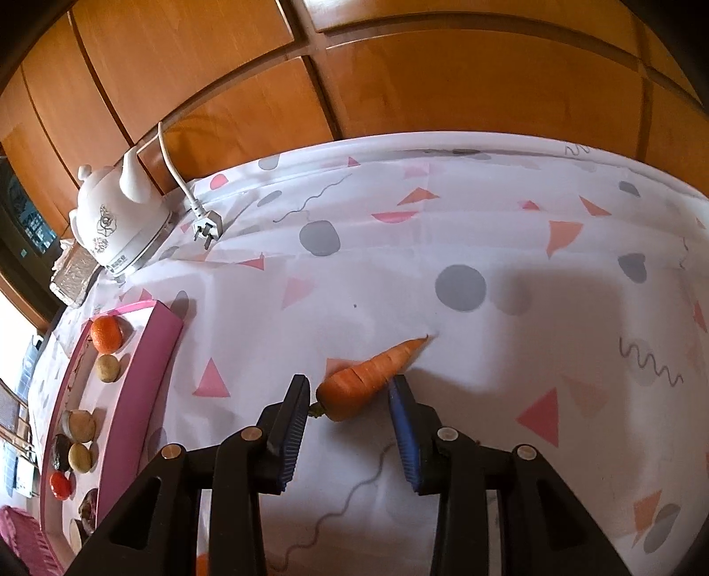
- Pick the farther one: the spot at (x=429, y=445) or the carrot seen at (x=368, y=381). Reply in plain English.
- Of the spot at (x=429, y=445) and the carrot seen at (x=368, y=381), the one with the larger depth is the carrot seen at (x=368, y=381).
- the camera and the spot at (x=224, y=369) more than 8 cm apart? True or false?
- true
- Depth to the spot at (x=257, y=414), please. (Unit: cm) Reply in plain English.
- From the lens, the spot at (x=257, y=414) is about 13.3 cm away.
